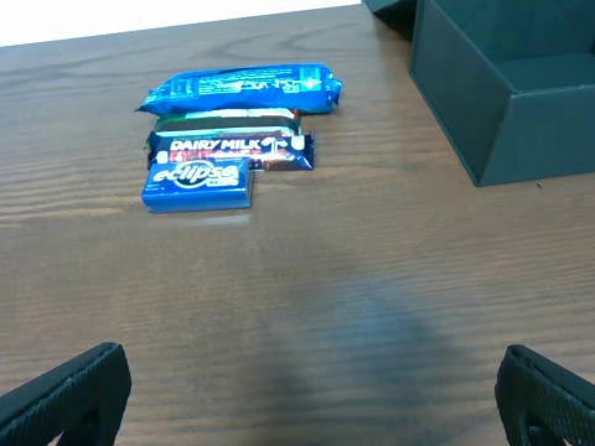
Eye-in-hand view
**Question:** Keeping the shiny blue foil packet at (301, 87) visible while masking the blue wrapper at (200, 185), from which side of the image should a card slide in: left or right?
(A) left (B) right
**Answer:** (A)

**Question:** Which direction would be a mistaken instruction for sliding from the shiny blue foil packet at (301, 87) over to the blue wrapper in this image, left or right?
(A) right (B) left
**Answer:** (A)

